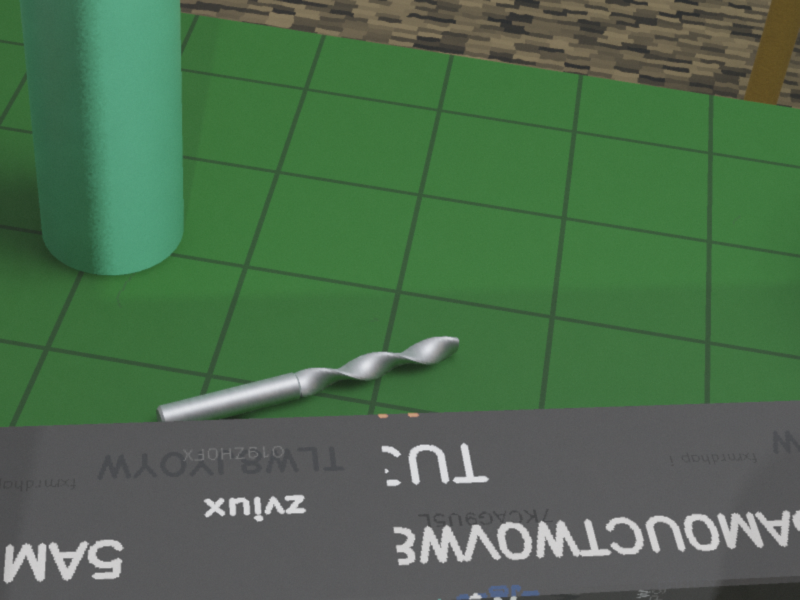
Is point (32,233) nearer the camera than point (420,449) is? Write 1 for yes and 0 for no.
0

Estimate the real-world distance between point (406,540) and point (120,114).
12.1 cm.

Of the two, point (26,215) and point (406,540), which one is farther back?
Point (26,215).

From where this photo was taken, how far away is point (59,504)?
27.8 cm.

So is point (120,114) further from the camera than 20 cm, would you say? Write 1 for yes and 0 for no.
1

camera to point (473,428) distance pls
29.9 cm.

